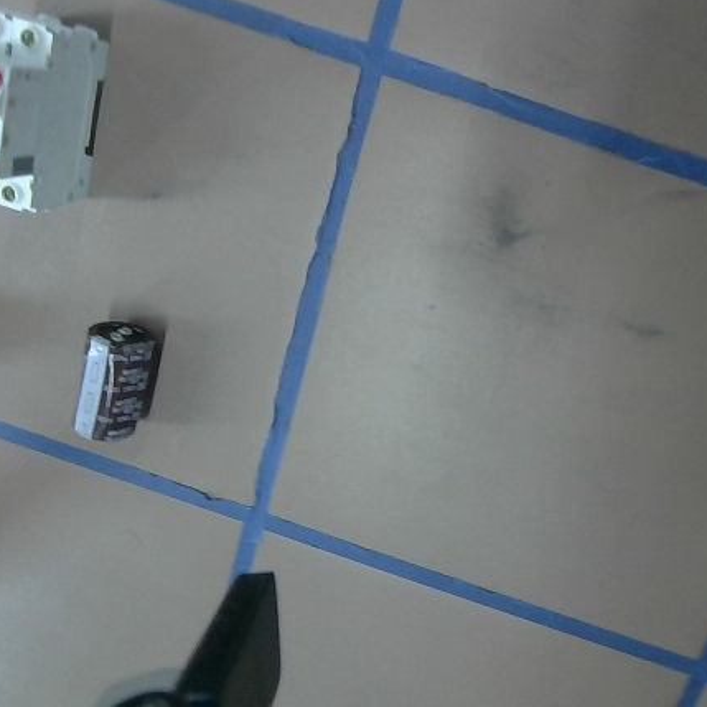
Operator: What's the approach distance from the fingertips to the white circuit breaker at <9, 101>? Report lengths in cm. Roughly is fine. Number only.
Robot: 14
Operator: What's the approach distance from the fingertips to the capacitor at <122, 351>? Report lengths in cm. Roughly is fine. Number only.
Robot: 20
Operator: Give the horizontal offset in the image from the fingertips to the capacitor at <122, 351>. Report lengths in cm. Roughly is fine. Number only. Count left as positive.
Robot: 16
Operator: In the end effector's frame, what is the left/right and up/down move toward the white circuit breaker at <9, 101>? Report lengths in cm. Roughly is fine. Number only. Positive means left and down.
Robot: (18, -12)
